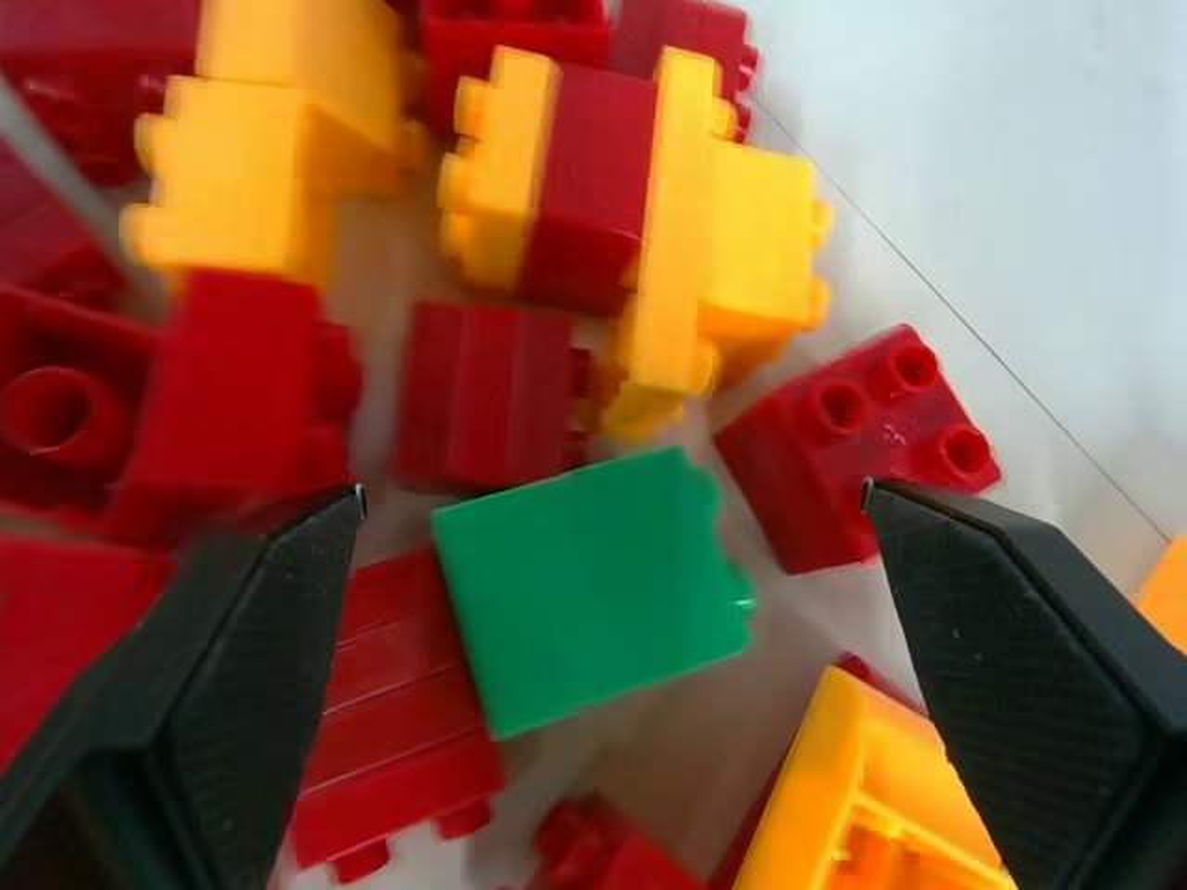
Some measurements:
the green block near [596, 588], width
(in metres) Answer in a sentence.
The real width of the green block near [596, 588] is roughly 0.037 metres.
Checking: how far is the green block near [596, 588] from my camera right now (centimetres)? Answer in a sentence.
The green block near [596, 588] has a depth from the camera of 9.9 centimetres.
